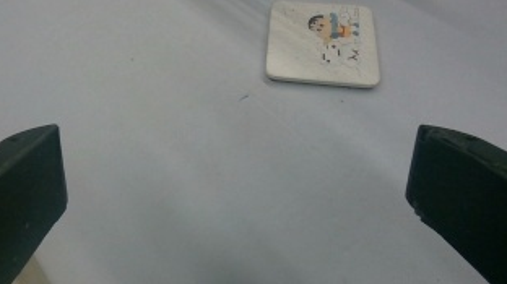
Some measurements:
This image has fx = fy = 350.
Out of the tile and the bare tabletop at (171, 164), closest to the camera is the bare tabletop.
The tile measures 57 mm across.
